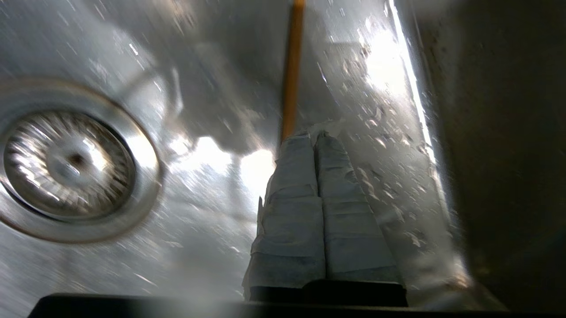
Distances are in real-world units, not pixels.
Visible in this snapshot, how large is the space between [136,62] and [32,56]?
59 millimetres

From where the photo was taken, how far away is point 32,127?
18.4cm

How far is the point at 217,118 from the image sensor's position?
192 millimetres

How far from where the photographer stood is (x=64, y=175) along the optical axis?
0.196 metres

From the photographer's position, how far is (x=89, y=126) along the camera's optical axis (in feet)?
0.615

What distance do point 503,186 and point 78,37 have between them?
11.40 inches

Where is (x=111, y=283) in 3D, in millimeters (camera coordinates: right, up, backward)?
(-136, -102, -223)

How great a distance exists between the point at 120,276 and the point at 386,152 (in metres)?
0.228

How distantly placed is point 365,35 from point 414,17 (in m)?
0.030

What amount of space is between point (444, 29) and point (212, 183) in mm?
179

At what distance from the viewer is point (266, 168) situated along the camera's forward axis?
209mm

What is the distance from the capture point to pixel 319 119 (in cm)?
19.8

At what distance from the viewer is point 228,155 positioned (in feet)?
0.660

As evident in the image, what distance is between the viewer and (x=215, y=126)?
0.193m

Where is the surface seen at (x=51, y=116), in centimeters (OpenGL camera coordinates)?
(-15.0, 2.6, -18.2)

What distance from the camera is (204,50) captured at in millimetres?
176

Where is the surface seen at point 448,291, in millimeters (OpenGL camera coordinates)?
(154, -125, -257)

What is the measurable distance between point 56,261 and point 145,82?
0.512 ft
